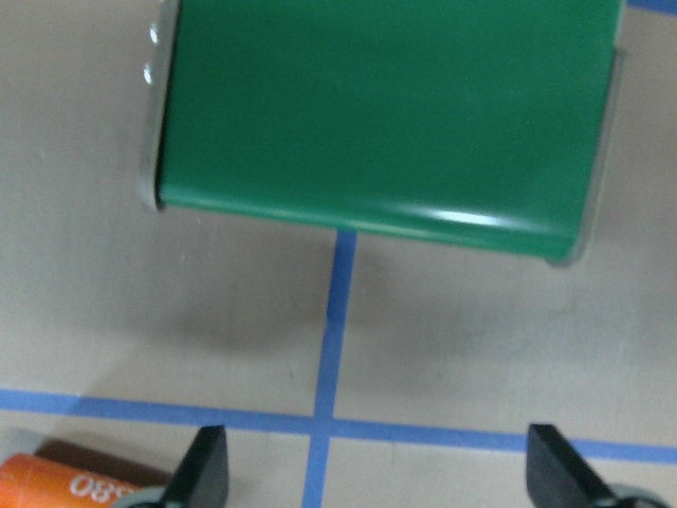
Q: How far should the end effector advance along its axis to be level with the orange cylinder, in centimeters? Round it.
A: ~4 centimeters
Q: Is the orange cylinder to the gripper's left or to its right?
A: left
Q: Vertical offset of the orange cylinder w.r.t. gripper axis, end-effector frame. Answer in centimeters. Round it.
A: 4 centimeters down
